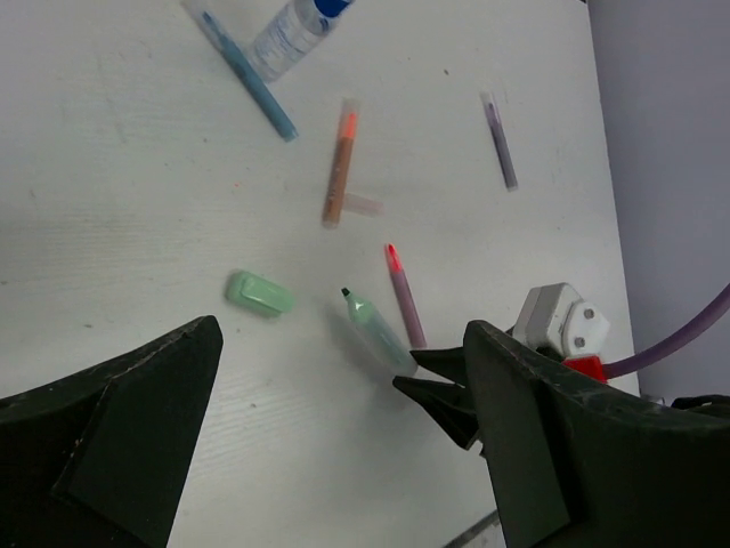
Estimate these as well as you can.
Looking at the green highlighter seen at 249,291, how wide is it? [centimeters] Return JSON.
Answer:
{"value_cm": 2.4}
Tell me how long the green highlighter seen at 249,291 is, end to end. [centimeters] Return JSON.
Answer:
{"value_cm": 4.7}
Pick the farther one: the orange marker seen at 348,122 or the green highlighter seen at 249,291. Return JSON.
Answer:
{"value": "orange marker"}
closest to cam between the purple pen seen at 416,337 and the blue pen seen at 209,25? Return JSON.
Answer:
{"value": "blue pen"}
